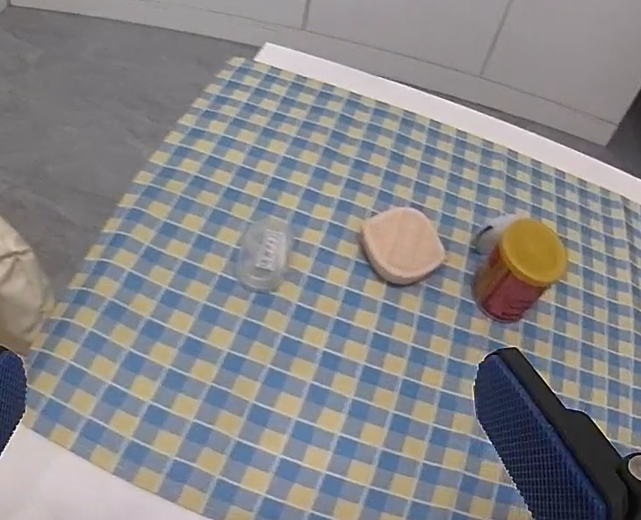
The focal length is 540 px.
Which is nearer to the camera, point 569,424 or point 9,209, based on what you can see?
point 569,424

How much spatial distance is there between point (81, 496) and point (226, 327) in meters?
0.149

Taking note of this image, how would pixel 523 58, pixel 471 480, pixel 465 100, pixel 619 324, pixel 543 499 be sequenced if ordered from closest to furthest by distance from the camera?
pixel 543 499 < pixel 471 480 < pixel 619 324 < pixel 523 58 < pixel 465 100

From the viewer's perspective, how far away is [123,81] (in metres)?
1.166

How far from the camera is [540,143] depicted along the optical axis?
0.553m

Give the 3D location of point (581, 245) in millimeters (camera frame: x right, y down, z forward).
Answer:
(252, -8, 476)

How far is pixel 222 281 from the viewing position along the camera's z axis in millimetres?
382

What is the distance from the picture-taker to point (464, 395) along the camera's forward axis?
366 millimetres

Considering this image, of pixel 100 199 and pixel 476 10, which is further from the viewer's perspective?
pixel 476 10

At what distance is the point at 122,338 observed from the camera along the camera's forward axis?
0.339m

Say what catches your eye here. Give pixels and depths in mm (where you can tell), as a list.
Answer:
- blue-and-yellow checked cloth (341, 395): 350 mm
- small clear plastic case (266, 255)
- pink rounded-square compact (402, 246): 411 mm
- yellow lid (518, 268): 363 mm

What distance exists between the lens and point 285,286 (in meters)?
0.390

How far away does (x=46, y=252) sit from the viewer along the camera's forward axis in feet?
2.876

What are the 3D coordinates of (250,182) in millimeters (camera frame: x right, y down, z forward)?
(-58, -64, 440)

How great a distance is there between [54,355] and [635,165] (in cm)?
156.8

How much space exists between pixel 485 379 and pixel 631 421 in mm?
363

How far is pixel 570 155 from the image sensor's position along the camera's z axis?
0.554m

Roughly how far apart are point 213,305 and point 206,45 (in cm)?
111.6
